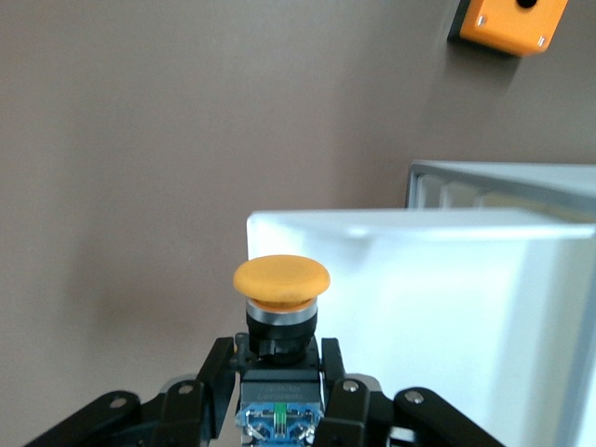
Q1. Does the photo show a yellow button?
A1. Yes.

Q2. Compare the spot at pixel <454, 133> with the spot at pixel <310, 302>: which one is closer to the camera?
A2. The spot at pixel <310, 302>.

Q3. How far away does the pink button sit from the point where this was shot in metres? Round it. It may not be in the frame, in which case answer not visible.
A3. not visible

